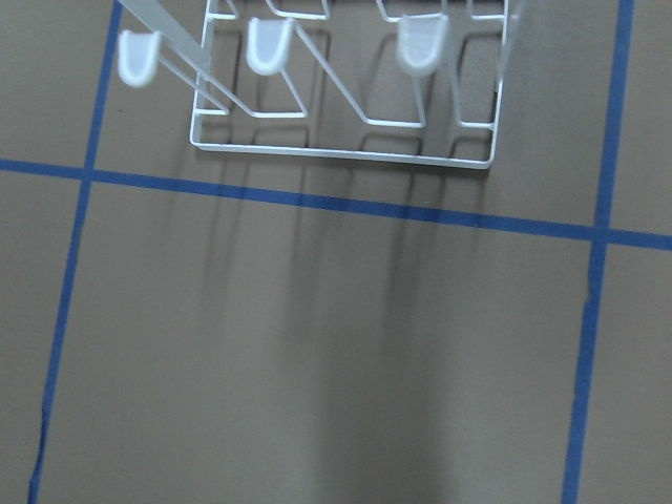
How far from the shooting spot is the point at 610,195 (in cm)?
32.8

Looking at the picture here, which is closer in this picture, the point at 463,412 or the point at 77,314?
the point at 463,412

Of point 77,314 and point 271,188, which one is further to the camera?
point 77,314

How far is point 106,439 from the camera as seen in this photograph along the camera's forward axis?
38.8 centimetres

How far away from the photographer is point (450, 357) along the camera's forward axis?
340 mm

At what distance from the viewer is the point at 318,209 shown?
367mm

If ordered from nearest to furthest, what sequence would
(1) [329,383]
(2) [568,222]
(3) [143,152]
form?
(2) [568,222], (1) [329,383], (3) [143,152]

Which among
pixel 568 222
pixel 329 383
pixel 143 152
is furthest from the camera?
pixel 143 152

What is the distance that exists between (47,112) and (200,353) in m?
0.25

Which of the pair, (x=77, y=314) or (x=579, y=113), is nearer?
(x=579, y=113)

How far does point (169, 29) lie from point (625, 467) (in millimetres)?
416

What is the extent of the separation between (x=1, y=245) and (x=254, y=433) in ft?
0.90

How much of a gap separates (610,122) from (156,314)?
36.3cm

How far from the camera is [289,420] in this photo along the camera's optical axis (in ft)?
1.18

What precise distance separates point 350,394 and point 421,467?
0.07 metres

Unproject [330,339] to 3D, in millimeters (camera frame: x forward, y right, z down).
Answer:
(358, -5, 66)

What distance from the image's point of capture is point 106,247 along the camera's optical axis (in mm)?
400

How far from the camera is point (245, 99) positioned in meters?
0.38

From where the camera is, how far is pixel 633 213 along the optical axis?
324mm

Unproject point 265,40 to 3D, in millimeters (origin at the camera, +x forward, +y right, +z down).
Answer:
(211, -31, -91)

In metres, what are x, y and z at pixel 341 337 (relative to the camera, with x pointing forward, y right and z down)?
(0.357, 0.003, 0.064)

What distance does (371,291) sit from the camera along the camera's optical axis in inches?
13.96

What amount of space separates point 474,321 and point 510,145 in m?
0.13
